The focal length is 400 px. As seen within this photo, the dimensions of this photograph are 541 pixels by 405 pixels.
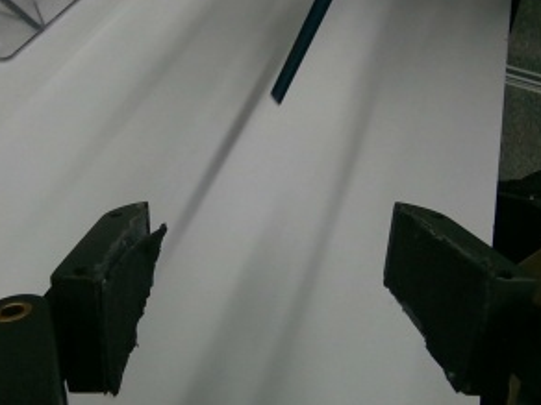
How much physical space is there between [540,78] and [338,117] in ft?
4.631

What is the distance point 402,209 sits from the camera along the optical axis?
100 mm

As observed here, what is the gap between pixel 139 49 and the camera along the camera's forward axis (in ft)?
0.925

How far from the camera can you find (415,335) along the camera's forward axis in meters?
0.197

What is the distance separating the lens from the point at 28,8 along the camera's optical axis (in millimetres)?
266

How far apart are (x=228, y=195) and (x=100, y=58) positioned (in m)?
0.145

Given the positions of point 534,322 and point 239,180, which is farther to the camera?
point 239,180

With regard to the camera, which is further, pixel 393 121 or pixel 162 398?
pixel 393 121

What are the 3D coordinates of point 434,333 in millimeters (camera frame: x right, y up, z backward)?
(34, -27, -86)

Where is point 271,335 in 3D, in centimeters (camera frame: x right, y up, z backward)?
(0.0, -6.3, -18.9)

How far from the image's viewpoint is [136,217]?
0.092 m

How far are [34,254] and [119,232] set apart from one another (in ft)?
0.476

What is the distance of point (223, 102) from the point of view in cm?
26.3

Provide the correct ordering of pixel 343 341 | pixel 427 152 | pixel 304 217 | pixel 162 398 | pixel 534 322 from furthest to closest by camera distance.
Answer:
pixel 427 152
pixel 304 217
pixel 343 341
pixel 162 398
pixel 534 322

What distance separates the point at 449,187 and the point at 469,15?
7.00 inches

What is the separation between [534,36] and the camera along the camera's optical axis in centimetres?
148.4

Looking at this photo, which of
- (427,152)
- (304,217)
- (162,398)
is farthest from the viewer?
(427,152)

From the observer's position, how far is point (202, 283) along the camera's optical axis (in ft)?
0.651

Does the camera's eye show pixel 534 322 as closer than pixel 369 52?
Yes

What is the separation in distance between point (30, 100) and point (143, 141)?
84mm

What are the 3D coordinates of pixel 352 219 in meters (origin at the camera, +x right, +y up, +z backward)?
(0.045, -0.009, -0.227)

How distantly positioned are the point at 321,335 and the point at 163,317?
0.075 meters

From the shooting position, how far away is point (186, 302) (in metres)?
0.193
